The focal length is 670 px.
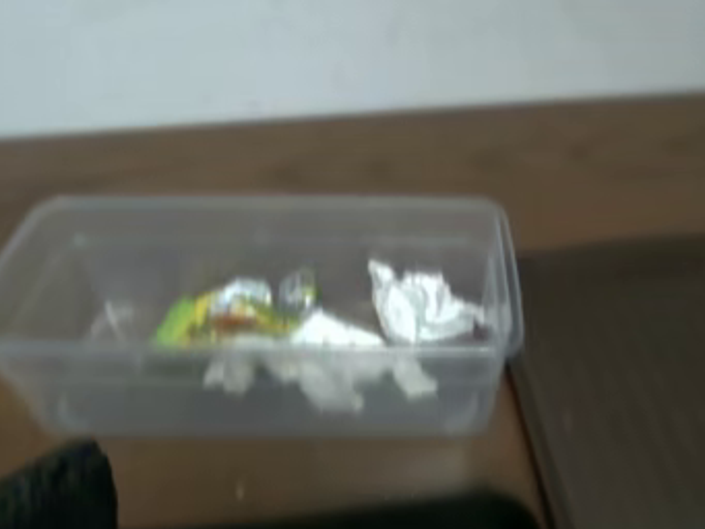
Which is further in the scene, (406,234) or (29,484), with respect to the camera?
(406,234)

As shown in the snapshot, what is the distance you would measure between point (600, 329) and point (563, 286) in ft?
0.162

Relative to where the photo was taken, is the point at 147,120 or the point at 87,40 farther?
the point at 147,120

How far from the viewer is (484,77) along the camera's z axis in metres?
0.706

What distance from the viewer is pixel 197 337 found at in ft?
1.631

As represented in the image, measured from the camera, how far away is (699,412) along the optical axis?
429mm

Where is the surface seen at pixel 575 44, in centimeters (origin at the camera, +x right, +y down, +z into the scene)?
(23.8, -23.5, 68.3)

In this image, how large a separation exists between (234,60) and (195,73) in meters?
0.042

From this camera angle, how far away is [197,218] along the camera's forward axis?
0.479 meters

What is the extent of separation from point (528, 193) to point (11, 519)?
0.574m

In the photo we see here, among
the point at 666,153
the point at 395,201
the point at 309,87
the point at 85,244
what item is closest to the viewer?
the point at 395,201

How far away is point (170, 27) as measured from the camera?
656 millimetres

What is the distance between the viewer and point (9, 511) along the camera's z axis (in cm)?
8.2

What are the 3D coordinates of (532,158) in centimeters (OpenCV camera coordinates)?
(17.9, -10.6, 64.8)

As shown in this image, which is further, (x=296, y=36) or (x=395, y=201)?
(x=296, y=36)

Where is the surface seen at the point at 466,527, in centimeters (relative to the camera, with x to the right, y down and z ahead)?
(6.7, 15.3, 39.1)

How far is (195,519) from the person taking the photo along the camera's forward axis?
412 mm

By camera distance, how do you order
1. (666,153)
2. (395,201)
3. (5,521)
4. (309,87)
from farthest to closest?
(309,87) → (666,153) → (395,201) → (5,521)

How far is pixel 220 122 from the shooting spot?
728 mm

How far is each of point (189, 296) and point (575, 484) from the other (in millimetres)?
309

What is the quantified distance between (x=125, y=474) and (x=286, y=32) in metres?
0.431

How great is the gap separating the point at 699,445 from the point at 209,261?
0.358 meters

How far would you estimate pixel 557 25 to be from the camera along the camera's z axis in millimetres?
668
